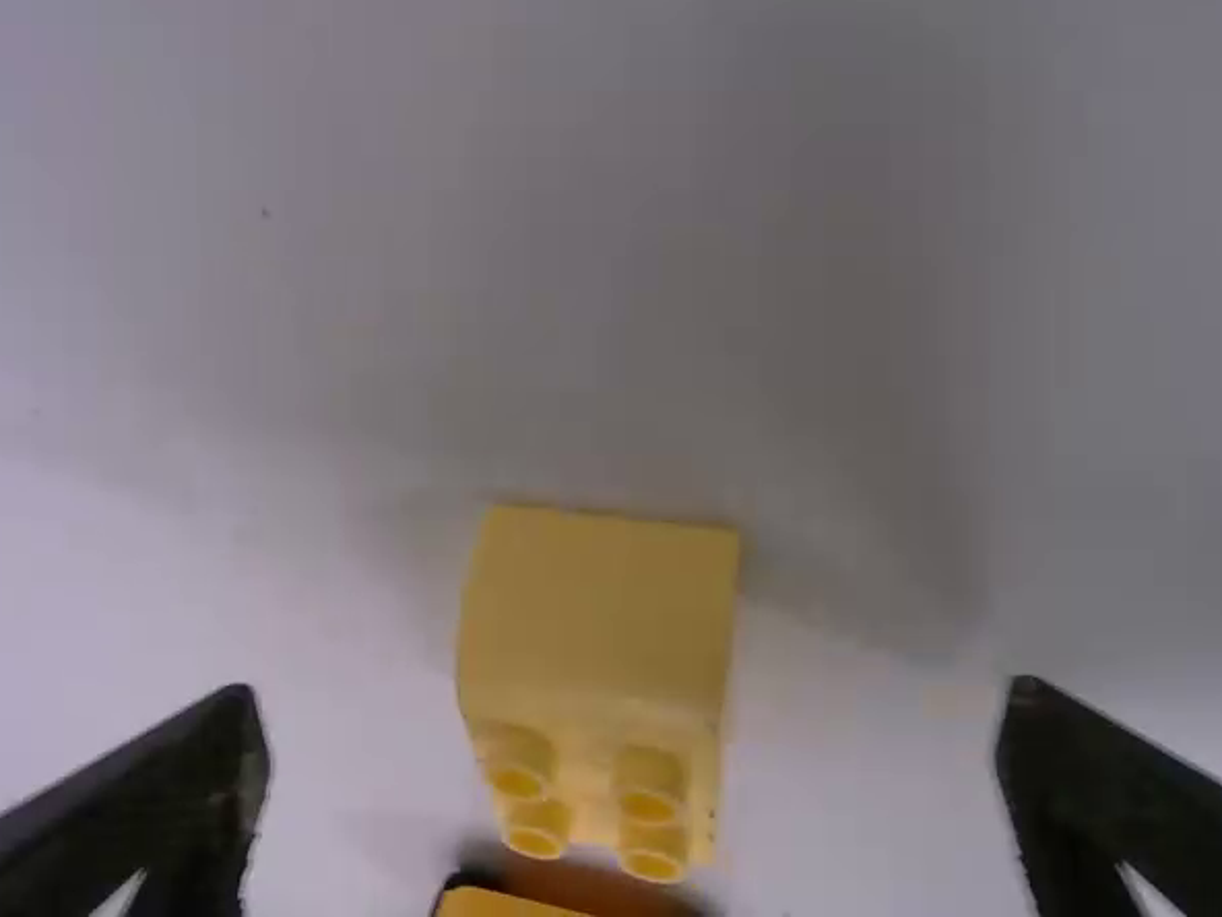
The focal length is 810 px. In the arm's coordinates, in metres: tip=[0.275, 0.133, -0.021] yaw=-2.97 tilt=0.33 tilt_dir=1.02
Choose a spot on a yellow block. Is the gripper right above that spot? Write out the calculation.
Yellow block: pixel (597, 630)
Spot straight below the gripper: (633, 727)
Error right in the picture ~ -0.005 m
Error up in the picture ~ 0.012 m
Picture right, in the arm's axes = (cos(yaw), sin(yaw)) = (cos(-2.97), sin(-2.97)) = (-0.985, -0.171)
Picture up, in the arm's axes = (-sin(yaw), cos(yaw)) = (0.171, -0.985)
Move = error right * picture right + error up * picture up = -0.005 * (-0.985, -0.171) + 0.012 * (0.171, -0.985) = (0.007, -0.011) m
Goal = tip + move = (0.275, 0.133) + (0.007, -0.011) = (0.282, 0.122) m
Distance to move = sqrt(0.007**2 + (-0.011)**2) = 0.013 m
Lined up (within 0.02 m)? 0.013 < 0.02, so yes
